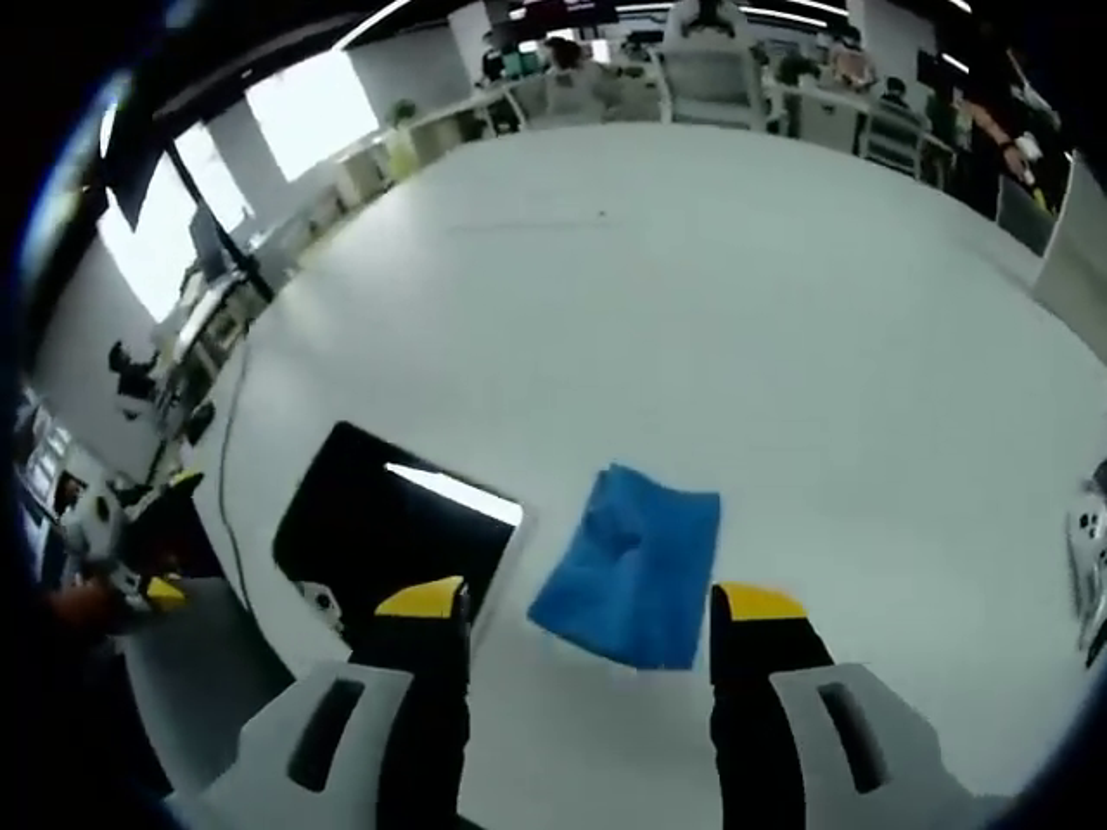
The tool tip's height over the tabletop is 7.9 centimeters.
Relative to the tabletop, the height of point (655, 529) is 1.7 centimeters.
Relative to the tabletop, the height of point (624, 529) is 2.1 centimeters.
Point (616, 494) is 2.2 centimeters above the tabletop.
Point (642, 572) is 1.6 centimeters above the tabletop.
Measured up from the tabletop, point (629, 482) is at 2.1 centimeters.
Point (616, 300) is 0.0 centimeters above the tabletop.
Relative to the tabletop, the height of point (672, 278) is 0.0 centimeters.
